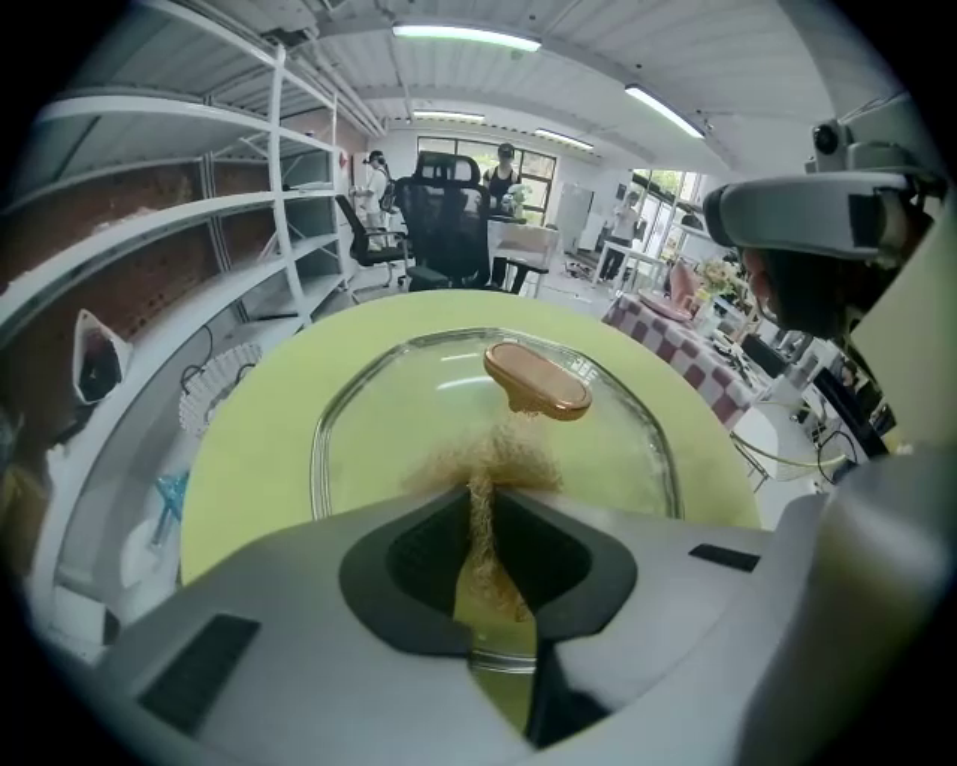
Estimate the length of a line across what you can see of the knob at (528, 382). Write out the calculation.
Physical size ≈ 6.8 cm
Endpoints: (485, 357), (583, 415)
Size in the image = sqrt((583 - 485)^2 + (415 - 357)^2) = 114 px
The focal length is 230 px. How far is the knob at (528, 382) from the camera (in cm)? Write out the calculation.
Distance = focal length * physical size / size in the image = 230 * 6.8 / 114 = 13.7 cm
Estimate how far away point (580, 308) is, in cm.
261.6
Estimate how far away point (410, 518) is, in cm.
6.9
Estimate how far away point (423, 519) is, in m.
0.069
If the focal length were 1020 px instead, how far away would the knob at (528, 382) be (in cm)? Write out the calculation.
Distance = focal length * physical size / size in the image = 1020 * 6.8 / 114 = 60.8 cm
